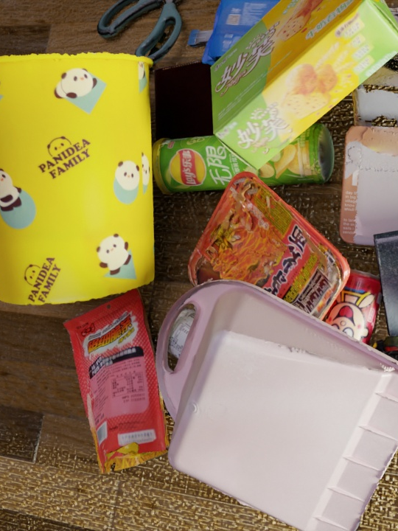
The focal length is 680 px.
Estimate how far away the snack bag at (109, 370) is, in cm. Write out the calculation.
Opposite edges: (100, 305), (139, 464)
Real size across the view ≈ 19.9 cm
Size in pixels = √((139 − 100)² + (464 − 305)²) = 164 px
Distance from the camera = focal length × real size / size in pixels = 680 × 19.9 / 164 = 82.5 cm
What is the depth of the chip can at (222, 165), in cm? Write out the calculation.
Opposite edges: (153, 165), (333, 152)
Real size across the view ≈ 22.1 cm
Size in pixels = √((333 − 153)² + (165 − 152)²) = 180 px
Distance from the camera = focal length × real size / size in pixels = 680 × 22.1 / 180 = 83.5 cm
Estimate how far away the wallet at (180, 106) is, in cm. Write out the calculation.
Opposite edges: (184, 64), (184, 137)
Real size across the view ≈ 9.7 cm
Size in pixels = 137 − 64 = 73 px
Distance from the camera = focal length × real size / size in pixels = 680 × 9.7 / 73 = 90.4 cm
